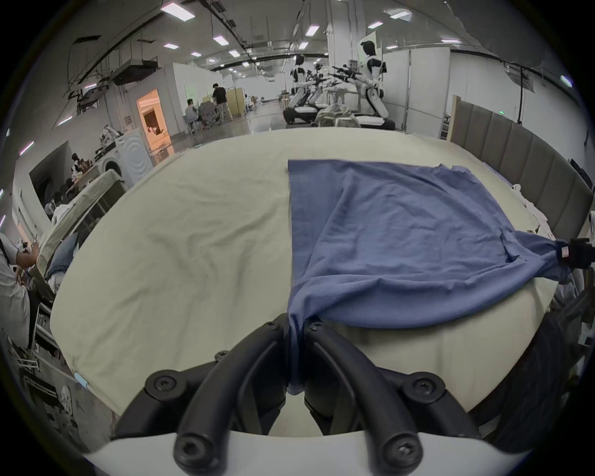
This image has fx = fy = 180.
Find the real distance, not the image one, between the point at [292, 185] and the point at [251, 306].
26 cm
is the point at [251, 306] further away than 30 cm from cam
no
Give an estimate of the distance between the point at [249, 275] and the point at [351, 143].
62 cm
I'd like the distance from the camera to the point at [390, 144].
62 cm
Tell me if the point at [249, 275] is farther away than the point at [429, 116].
no
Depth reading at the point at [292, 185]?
36 cm
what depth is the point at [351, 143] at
60 cm
